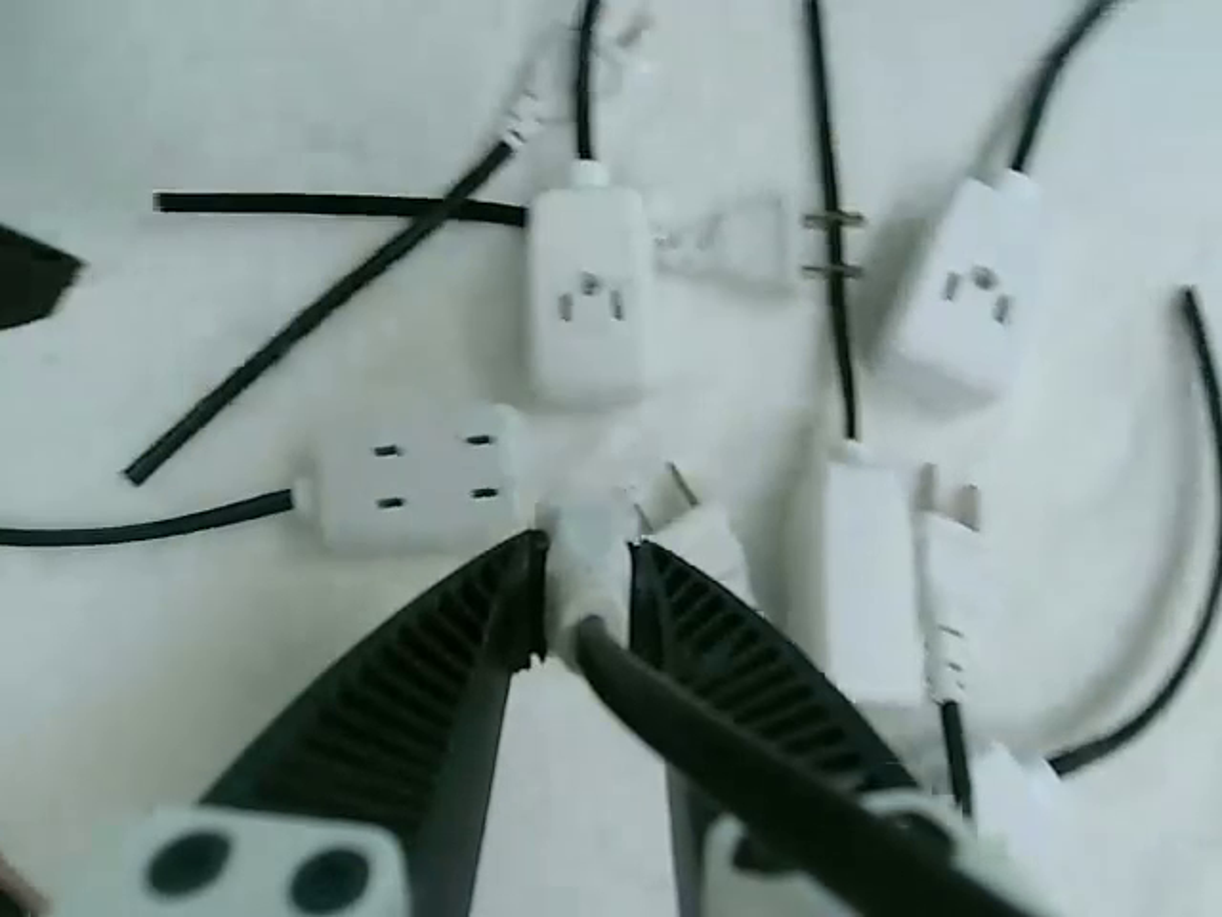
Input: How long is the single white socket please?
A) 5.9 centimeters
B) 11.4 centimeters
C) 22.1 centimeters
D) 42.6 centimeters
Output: A)
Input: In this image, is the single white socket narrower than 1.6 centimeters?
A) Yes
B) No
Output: B)
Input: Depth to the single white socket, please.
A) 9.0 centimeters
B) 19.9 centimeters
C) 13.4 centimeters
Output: B)
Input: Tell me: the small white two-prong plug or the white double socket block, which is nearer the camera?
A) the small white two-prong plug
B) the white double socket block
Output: A)
